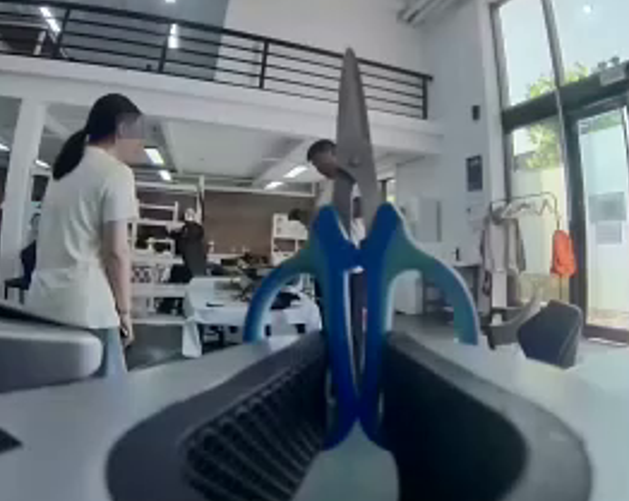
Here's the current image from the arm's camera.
Q1. Need to know the nearer one: the surface at (x=217, y=8) or the surface at (x=606, y=176). Tell me briefly.
A1. The surface at (x=606, y=176), I think.

Q2. Is the surface at (x=430, y=58) nearer the camera than the surface at (x=572, y=44) is? Write 1 for yes and 0 for no.
A2. 0

Q3. Is the surface at (x=286, y=70) more remote from the camera than the surface at (x=255, y=274)? Write 1 for yes and 0 for no.
A3. 1

Q4. What's the distance from my viewpoint to the surface at (x=438, y=10) in m? Tell me briefly.
A4. 4.65 m, roughly.

